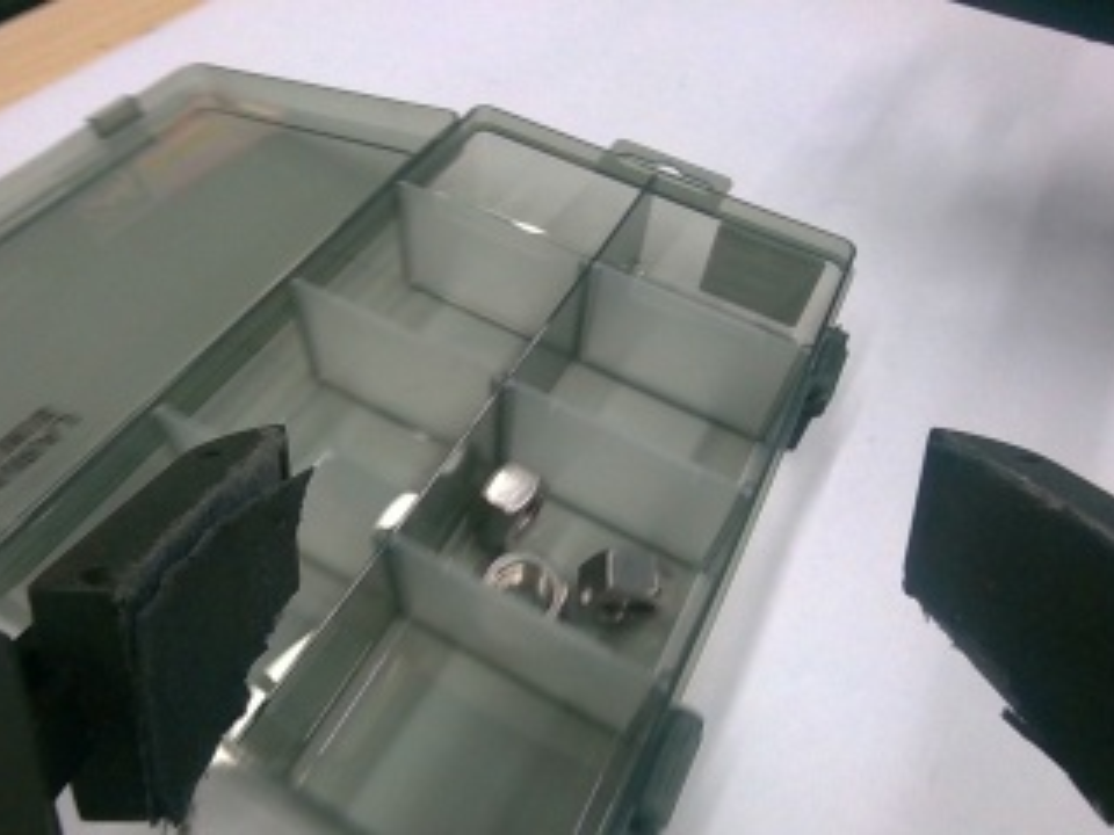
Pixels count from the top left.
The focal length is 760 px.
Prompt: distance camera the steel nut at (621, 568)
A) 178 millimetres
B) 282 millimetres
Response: A

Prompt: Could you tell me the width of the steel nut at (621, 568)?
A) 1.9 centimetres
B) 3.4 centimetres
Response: A

